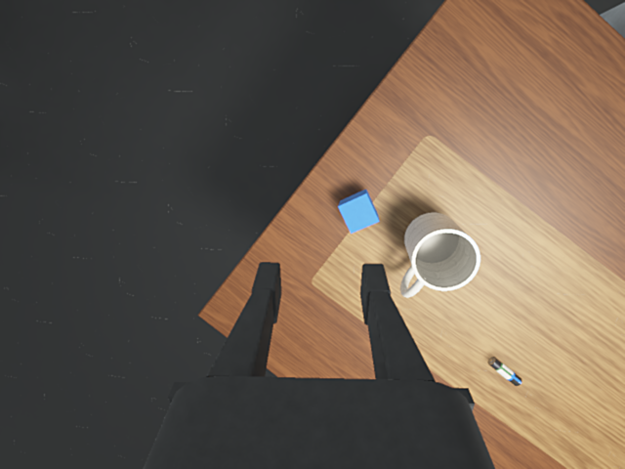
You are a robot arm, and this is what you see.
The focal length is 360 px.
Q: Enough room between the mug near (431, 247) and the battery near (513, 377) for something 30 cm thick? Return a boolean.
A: False
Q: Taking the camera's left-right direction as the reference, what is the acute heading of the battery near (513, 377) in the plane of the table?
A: 38°.
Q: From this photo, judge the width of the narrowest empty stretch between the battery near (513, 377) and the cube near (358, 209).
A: 27 cm.
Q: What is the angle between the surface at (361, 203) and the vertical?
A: 89°.
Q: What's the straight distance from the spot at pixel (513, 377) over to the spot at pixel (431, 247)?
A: 22 cm.
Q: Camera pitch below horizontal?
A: 72°.
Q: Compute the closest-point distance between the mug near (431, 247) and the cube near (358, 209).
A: 4 cm.
